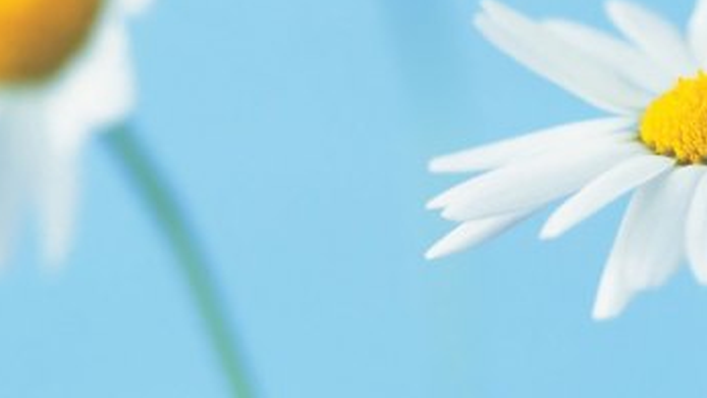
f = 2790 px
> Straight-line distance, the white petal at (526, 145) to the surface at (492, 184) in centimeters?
The vector from the white petal at (526, 145) to the surface at (492, 184) has a length of 2cm.
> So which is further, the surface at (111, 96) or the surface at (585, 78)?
For the surface at (111, 96) versus the surface at (585, 78), the deeper object is the surface at (111, 96).
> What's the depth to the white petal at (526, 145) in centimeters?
Seen from the camera, the white petal at (526, 145) lies at a depth of 23cm.
